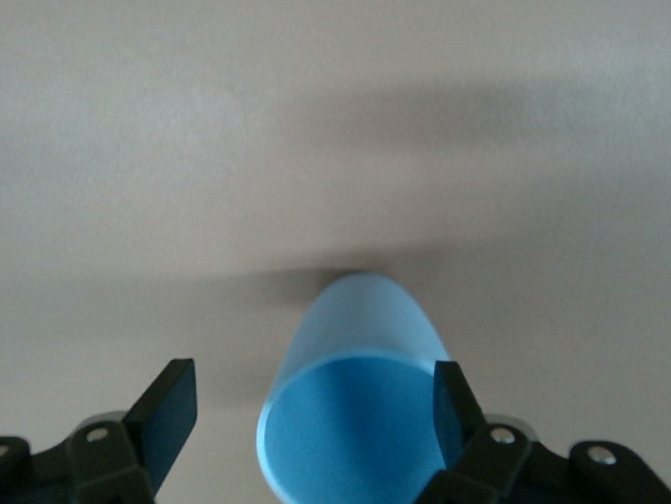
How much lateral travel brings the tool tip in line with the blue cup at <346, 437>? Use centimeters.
1.2 centimeters right
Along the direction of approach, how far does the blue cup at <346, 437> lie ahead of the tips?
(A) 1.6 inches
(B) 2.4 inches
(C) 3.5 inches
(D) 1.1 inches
A
